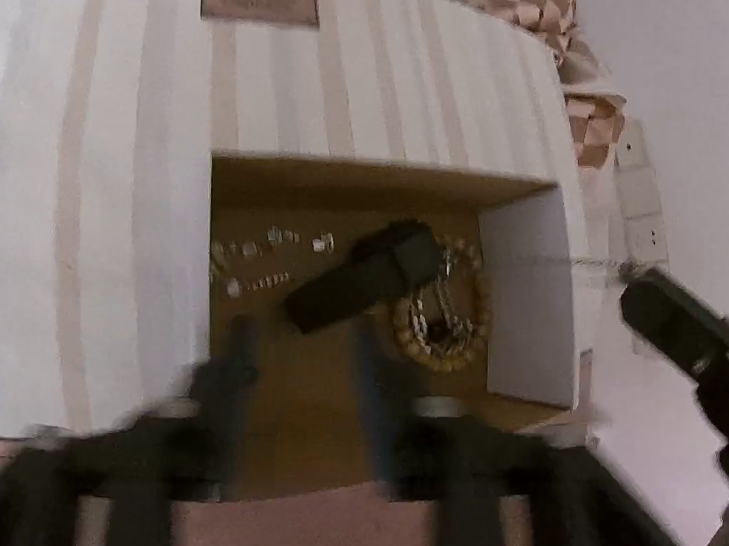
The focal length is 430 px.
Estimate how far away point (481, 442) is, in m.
0.070
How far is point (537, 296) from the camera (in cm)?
20.3
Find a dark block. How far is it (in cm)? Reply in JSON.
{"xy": [360, 278], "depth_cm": 17.5}
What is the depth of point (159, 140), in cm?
20.7
